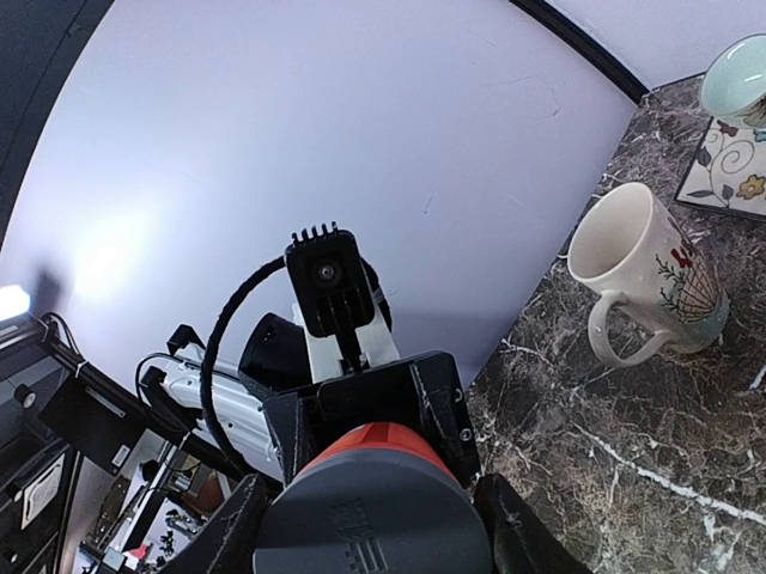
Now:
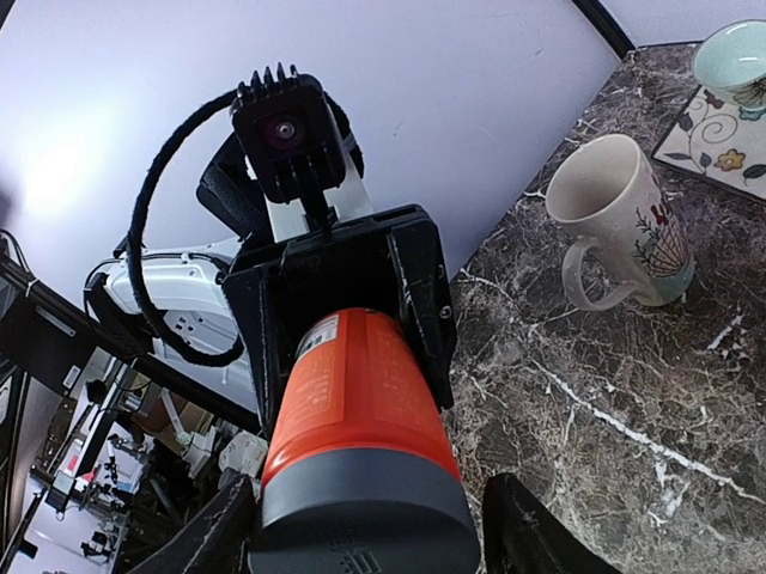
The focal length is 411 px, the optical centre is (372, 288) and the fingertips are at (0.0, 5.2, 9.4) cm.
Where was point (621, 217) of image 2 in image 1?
[641, 266]
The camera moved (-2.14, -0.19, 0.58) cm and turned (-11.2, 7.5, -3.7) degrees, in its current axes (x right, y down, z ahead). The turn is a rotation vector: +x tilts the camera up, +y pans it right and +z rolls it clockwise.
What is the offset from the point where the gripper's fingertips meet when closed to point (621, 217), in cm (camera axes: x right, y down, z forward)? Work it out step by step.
In image 1: (641, 266)
Lens distortion: noticeable, but triangulation still works here
Without the rotation = (641, 266) rotated by (11.2, -7.5, 3.7) degrees = (579, 203)
Disparity in x = 579 - 621 = -42 px
Pixels from centre = 579 - 372 = 207 px
Depth = (focal length * move right - pixels from centre * move ahead) / disparity = (411 * (-2.14) - 207 * 0.58) / (-42) = (-879.54 - 120.06) / (-42) = -999.6 / (-42) = 23.8 cm
Right of the camera ~ 16.8 cm
Down from the camera ~ -4.8 cm
Offset = (right, down, depth) - fingertips = (16.8, -4.8, 23.8) - (0.0, 5.2, 9.4) = (16.8, -10.0, 14.4) cm
If I closed now, would that point be between the fingertips? no
